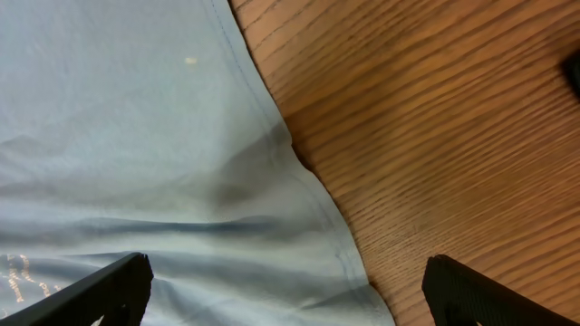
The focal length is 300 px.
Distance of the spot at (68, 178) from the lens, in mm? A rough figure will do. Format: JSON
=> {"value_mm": 210}
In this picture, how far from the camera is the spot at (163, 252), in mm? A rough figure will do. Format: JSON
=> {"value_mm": 226}
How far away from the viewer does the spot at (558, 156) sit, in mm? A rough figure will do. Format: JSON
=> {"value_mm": 193}
